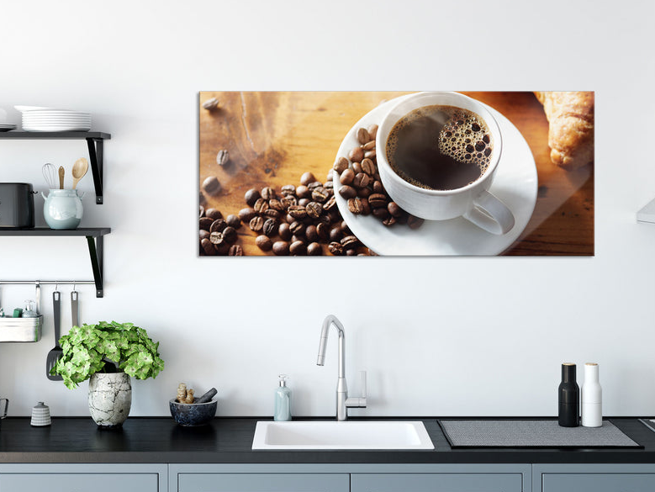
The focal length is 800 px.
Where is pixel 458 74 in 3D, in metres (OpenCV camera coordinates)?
(0.46, -0.60, 2.83)

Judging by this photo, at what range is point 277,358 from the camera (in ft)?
9.44

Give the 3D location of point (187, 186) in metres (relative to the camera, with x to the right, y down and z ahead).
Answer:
(-0.50, -0.21, 2.84)

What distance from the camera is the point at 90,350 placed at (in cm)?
263

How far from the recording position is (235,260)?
2.85 m

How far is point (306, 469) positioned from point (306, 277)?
72 cm

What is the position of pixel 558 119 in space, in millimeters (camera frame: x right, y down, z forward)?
(811, -443, 2833)

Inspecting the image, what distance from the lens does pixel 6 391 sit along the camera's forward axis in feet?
9.39

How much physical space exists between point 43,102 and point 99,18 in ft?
1.17

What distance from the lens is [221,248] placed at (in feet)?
9.33

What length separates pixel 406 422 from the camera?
110 inches

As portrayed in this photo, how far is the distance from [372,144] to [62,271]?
3.92 feet

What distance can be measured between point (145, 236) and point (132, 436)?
27.5 inches

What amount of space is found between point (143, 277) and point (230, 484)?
84 centimetres

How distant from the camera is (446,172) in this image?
2.83 meters

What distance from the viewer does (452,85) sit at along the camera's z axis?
9.29 feet

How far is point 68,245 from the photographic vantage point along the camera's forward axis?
285 centimetres

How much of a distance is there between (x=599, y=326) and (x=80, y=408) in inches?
74.1
